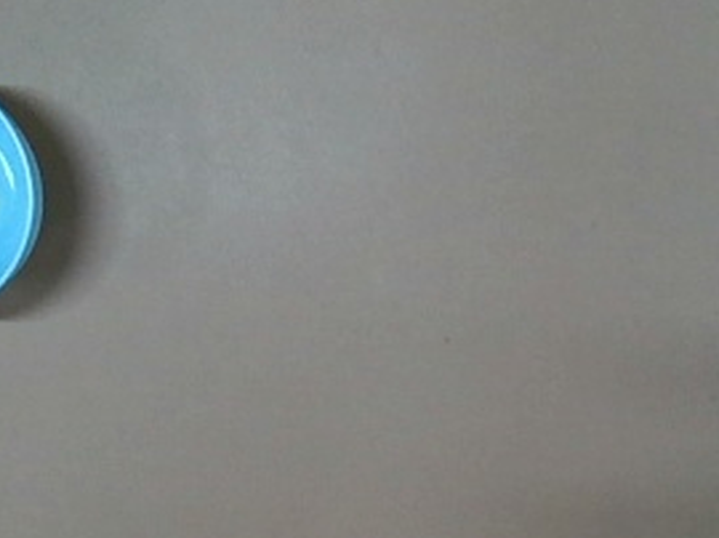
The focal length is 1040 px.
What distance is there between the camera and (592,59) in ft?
1.934

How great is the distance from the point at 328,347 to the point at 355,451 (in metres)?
0.064

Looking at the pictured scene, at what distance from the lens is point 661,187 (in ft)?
1.926

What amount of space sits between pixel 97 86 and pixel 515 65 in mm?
240

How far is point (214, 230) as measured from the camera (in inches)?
24.28

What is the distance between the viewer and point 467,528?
60.5cm

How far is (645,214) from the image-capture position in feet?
1.930

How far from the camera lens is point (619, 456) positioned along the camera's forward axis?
593 mm

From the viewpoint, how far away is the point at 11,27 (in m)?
0.626

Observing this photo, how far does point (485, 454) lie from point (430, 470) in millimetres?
35

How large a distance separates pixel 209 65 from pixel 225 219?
0.087 m

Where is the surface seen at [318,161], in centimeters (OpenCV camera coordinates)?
(-2.3, -6.0, 60.8)

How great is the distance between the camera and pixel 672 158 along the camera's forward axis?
0.586 meters

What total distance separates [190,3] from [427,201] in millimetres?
174

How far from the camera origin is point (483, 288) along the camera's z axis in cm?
60.0

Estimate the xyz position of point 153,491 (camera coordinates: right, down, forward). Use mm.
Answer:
(-126, 136, 626)

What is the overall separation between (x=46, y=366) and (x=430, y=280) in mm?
237

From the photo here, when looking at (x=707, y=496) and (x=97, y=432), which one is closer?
(x=707, y=496)

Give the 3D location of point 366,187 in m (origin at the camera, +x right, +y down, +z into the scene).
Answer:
(0.004, -0.045, 0.606)
